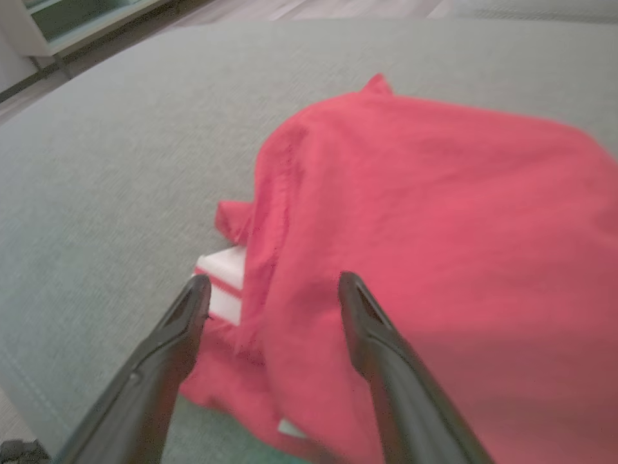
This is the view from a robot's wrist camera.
| pixel [78, 127] or pixel [76, 339] in front | Pixel [76, 339]. |
| Euclidean pixel [59, 341]–pixel [12, 205] | 15.6cm. |
| farthest of pixel [358, 220] and pixel [51, 365] | Pixel [51, 365]. |
| pixel [250, 319] camera depth | 10.9cm. |
| more distant: pixel [12, 205] or pixel [59, 341] | Pixel [12, 205]. |
| estimated 3D distance, pixel [76, 339] to pixel [250, 319] | 11.2cm. |
